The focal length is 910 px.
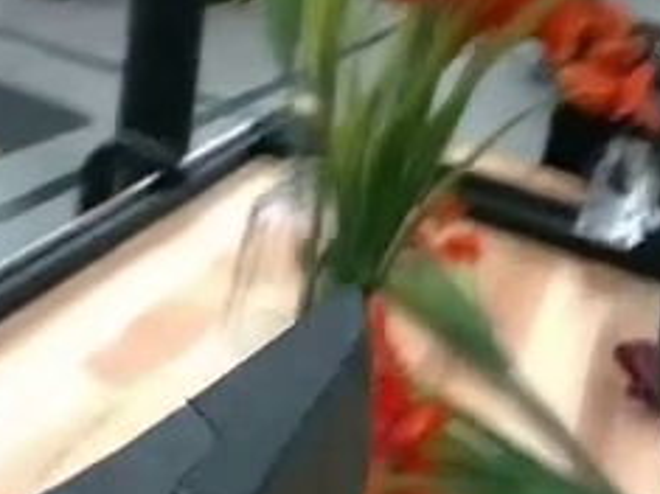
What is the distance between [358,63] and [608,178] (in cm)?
60.6

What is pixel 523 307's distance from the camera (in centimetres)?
63.8

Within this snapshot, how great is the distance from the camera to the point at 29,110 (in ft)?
9.565

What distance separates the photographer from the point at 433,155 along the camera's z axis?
0.290 meters

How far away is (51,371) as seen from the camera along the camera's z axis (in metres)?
0.497

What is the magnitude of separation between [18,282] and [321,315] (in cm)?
47.0

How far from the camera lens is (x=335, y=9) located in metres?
0.285

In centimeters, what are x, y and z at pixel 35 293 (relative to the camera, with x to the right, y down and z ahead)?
(-16.8, 2.5, 55.1)

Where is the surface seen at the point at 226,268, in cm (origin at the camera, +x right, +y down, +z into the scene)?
(-6.7, 1.3, 61.8)

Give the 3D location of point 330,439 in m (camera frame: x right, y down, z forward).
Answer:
(0.000, 0.017, 0.083)

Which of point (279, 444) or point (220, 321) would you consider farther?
point (220, 321)

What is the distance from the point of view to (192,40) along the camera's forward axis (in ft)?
5.333

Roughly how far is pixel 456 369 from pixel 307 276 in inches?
10.75

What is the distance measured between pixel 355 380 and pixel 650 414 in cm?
50.3

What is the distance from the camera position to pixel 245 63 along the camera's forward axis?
148.11 inches

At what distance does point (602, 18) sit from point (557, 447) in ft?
0.986

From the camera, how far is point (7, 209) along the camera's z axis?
2371mm

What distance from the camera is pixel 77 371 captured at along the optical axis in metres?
0.500

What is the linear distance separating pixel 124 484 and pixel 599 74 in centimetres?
23.1
